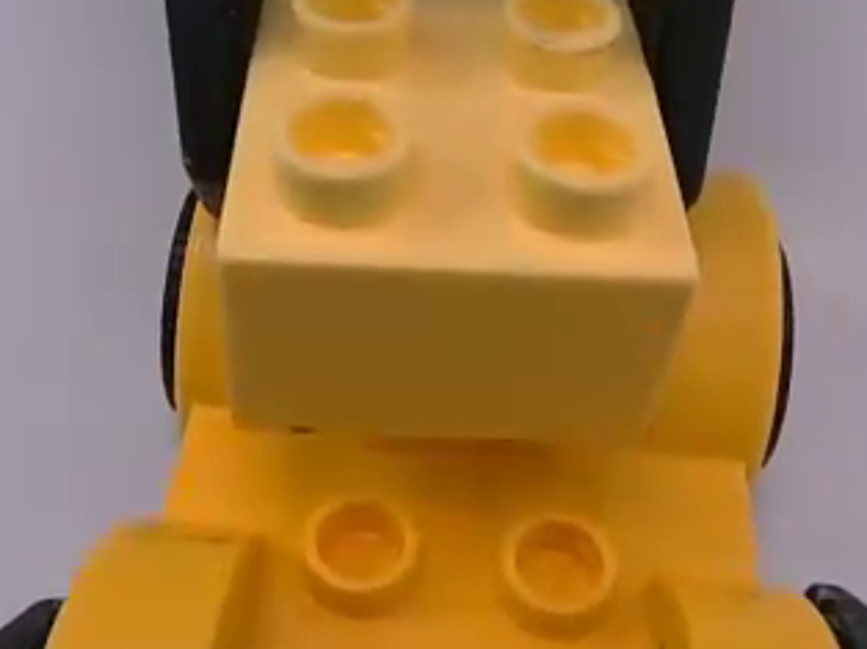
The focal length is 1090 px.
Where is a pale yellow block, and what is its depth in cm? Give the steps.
Location: (459, 332)
Endpoints: (227, 192), (687, 222)
Apparent size = √((687 - 227)² + (222 - 192)²) = 461 px
Actual size ≈ 3.4 cm
Distance from the camera = focal length × actual size / apparent size = 1090 × 3.4 / 461 = 8.0 cm
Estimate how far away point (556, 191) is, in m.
0.08
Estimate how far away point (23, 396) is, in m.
0.13
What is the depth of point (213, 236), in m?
0.10
